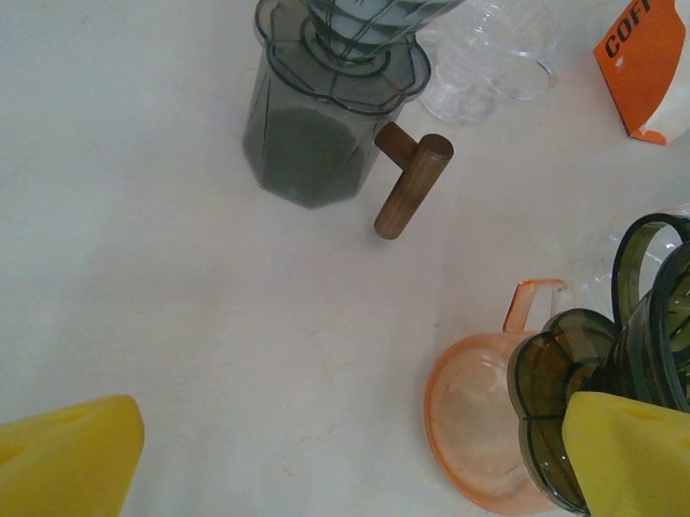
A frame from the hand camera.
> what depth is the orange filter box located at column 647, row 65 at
The depth of the orange filter box located at column 647, row 65 is 418 mm.
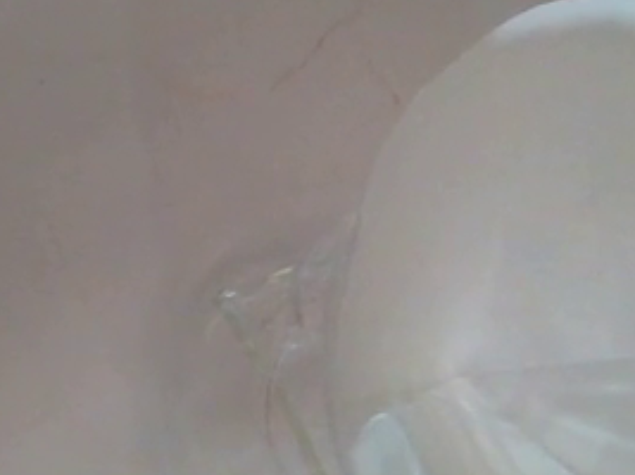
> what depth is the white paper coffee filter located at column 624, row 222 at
The depth of the white paper coffee filter located at column 624, row 222 is 167 mm.
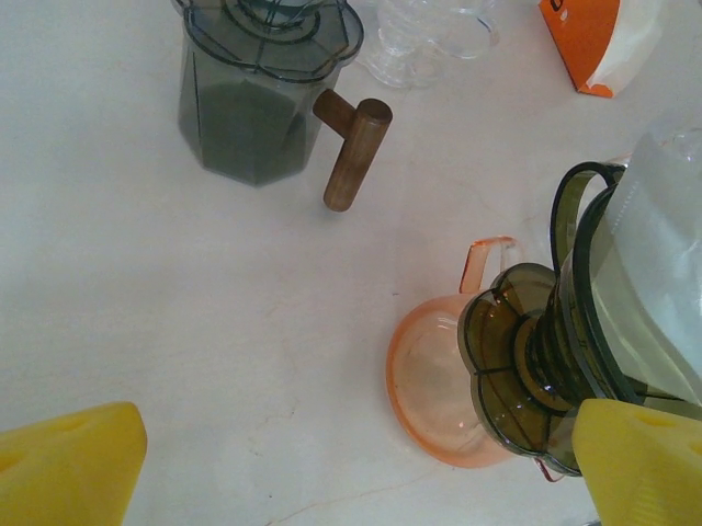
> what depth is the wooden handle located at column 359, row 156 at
The depth of the wooden handle located at column 359, row 156 is 239 mm.
